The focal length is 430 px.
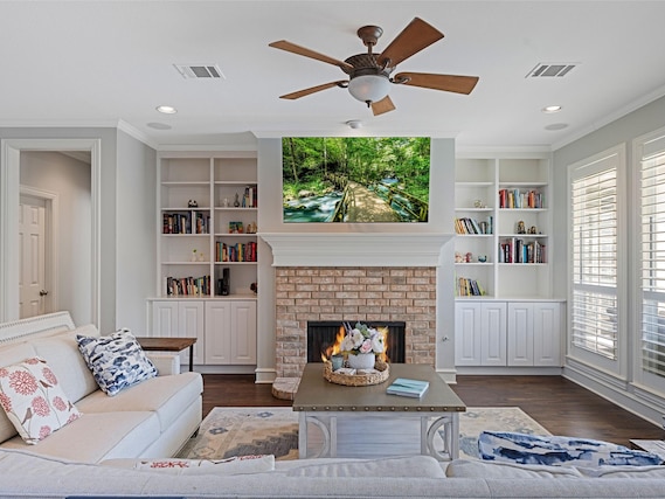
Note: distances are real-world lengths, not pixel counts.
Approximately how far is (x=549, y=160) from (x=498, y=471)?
4859mm

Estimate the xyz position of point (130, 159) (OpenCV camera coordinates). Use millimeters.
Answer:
(-2112, -940, 4505)

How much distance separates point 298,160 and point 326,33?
208cm

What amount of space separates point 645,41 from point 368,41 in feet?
5.53

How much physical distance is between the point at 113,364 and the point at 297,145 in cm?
272

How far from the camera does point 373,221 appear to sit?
4543mm

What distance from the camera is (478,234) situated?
16.9 feet

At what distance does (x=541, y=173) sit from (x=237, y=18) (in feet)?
14.2

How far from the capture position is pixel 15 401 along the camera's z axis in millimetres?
2046

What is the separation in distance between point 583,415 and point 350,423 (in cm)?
213

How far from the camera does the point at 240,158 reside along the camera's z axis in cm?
530

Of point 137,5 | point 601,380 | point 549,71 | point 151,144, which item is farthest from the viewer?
point 151,144

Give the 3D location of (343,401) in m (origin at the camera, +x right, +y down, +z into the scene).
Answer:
(0.06, 0.89, 2.50)

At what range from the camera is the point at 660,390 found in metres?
3.41

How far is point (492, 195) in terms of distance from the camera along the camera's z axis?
5.21 metres

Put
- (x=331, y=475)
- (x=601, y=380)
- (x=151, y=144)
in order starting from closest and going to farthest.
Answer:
(x=331, y=475)
(x=601, y=380)
(x=151, y=144)

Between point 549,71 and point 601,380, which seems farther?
point 601,380

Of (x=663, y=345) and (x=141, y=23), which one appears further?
(x=663, y=345)

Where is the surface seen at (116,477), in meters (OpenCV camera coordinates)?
(-0.53, 0.56, 1.05)

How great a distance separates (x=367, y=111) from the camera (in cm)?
394

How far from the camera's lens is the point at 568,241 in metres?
4.79

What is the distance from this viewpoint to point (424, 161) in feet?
14.8

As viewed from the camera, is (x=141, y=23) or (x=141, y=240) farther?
(x=141, y=240)
